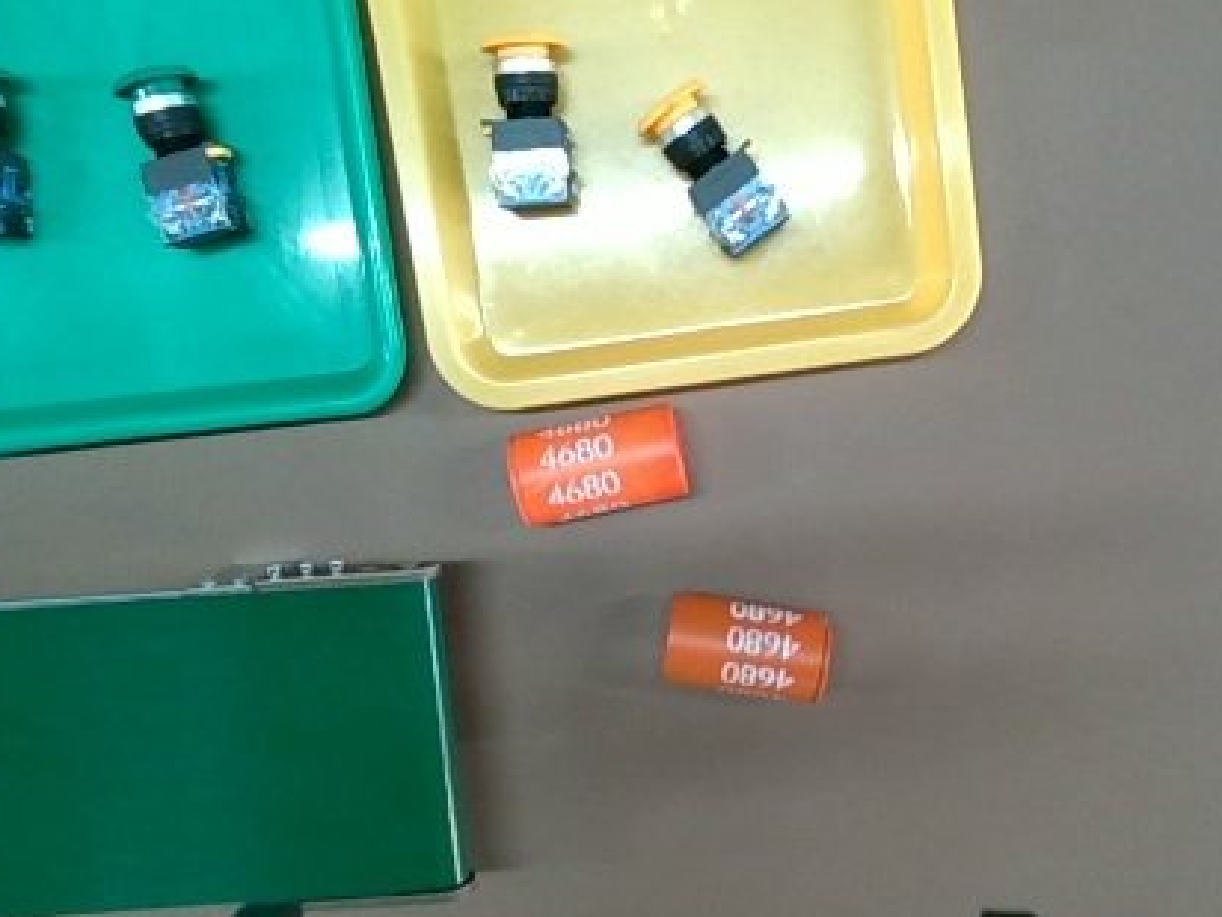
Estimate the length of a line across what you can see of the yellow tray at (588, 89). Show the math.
True size ≈ 26.8 cm
Opposite edges: (386, 111), (955, 50)
Size in the image = √((955 - 386)² + (111 - 50)²) = 572 px
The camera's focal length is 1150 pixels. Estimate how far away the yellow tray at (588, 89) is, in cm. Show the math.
Distance = focal length · true size / size in the image = 1150 · 26.8 / 572 = 53.9 cm
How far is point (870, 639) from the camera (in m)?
0.595
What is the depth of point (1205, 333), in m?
0.573
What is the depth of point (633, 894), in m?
0.613
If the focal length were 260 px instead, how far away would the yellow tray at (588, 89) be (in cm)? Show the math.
Distance = focal length · true size / size in the image = 260 · 26.8 / 572 = 12.2 cm
